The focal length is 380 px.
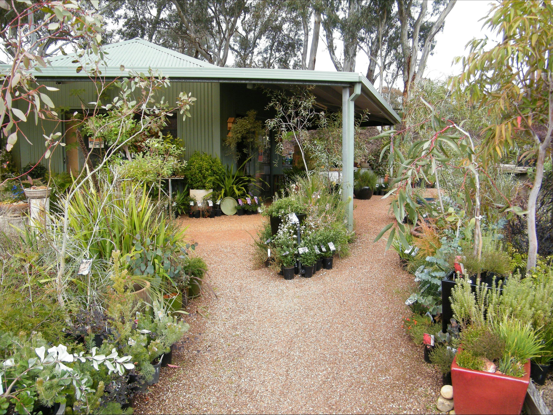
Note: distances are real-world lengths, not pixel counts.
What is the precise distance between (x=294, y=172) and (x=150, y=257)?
22.3 feet

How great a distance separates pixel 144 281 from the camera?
9.54 ft

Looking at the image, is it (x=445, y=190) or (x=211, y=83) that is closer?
(x=445, y=190)

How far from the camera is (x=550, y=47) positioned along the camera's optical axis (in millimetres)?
2324

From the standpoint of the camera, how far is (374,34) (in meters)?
18.4

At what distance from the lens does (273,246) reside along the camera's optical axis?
468 centimetres

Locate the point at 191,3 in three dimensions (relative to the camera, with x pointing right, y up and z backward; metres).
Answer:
(-3.80, 9.12, -17.16)

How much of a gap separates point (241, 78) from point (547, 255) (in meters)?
4.49

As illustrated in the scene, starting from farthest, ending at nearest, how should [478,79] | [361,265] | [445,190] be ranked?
[445,190] → [361,265] → [478,79]

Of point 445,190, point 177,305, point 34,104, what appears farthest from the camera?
point 445,190

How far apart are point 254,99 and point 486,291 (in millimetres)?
7757

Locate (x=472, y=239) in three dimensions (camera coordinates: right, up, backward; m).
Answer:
(1.65, -0.27, -3.23)

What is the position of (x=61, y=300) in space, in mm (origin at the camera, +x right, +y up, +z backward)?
(-1355, -586, -2412)

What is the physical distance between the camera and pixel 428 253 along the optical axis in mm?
3443

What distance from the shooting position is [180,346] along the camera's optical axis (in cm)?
263

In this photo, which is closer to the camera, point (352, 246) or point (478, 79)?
point (478, 79)

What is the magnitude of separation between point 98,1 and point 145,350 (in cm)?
187

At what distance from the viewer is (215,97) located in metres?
7.83

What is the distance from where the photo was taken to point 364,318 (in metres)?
3.27

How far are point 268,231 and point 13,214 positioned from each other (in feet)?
10.4

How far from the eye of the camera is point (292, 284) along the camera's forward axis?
13.3 feet

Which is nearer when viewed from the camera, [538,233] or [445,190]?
[538,233]

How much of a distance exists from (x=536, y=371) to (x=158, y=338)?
224 centimetres
